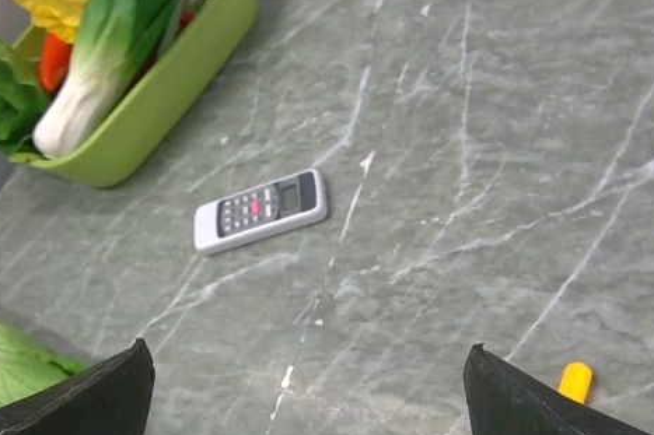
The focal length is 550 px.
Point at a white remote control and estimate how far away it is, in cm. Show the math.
Pixel: (279, 206)
Endpoints: (195, 233), (324, 192)
Size in pixels = sqrt((324 - 195)^2 + (233 - 192)^2) = 135 px
Actual size ≈ 13.3 cm
Depth = focal length * actual size / size in pixels = 550 * 13.3 / 135 = 54.2 cm
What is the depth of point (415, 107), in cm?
52.1
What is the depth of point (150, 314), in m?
0.531
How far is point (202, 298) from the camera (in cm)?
51.5
